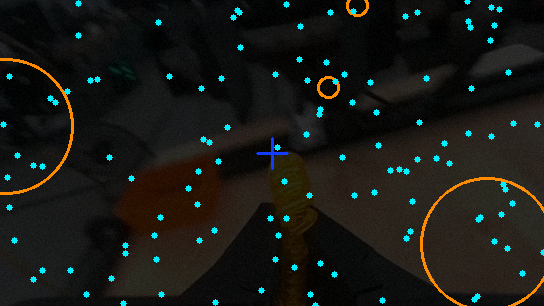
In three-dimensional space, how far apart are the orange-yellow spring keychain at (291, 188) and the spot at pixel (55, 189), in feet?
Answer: Roughly 11.3 ft.
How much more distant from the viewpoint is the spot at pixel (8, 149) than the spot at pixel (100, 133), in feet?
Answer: Roughly 5.6 ft.
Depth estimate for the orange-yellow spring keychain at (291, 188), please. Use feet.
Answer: Roughly 0.3 ft.
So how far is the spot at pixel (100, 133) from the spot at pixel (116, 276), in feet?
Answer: Roughly 6.9 ft.
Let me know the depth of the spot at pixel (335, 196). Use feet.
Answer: Roughly 1.6 ft.
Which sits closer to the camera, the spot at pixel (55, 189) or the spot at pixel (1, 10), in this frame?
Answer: The spot at pixel (55, 189).
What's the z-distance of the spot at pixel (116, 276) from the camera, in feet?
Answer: Roughly 1.6 ft.
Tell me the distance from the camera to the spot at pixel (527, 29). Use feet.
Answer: Roughly 3.8 ft.
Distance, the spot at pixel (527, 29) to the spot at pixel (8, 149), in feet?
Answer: Roughly 15.9 ft.
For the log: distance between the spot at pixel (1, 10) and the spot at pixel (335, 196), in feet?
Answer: Roughly 16.2 ft.
